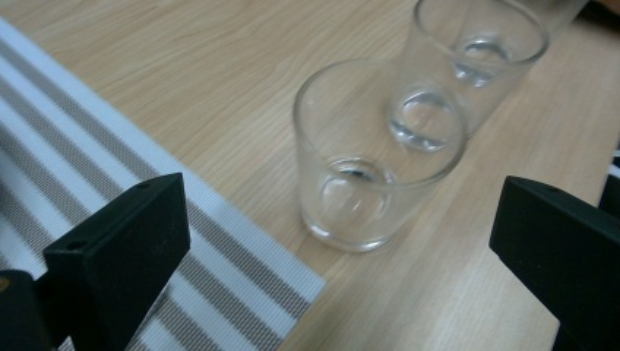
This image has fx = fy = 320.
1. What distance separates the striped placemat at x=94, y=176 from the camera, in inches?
The striped placemat at x=94, y=176 sits about 8.2 in away.
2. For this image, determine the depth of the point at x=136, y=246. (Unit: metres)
Close to 0.068 m.
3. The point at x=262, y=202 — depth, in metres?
0.205 m, roughly.
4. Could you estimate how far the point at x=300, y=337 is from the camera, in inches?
Roughly 6.5 in from the viewpoint.
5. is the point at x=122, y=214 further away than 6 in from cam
no
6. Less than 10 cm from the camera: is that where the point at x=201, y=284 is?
no
